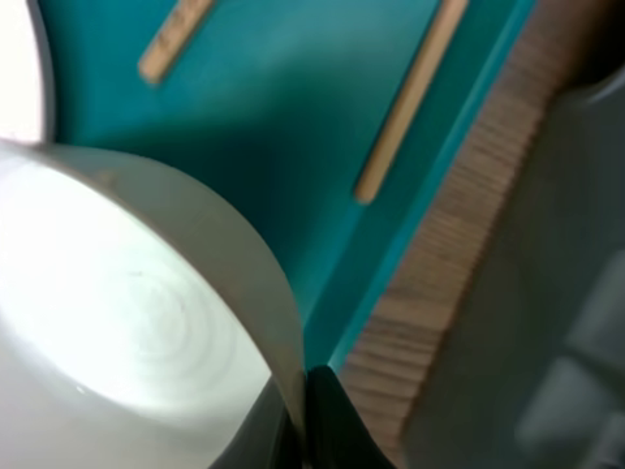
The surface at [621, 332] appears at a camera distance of 3.8 inches.
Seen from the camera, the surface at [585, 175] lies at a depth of 4.7 inches.
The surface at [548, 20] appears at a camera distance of 5.3 inches.
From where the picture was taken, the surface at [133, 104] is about 5.4 inches away.
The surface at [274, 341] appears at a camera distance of 3.4 inches.
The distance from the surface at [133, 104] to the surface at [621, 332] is 5.9 inches.
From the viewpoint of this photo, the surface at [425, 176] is 5.3 inches away.
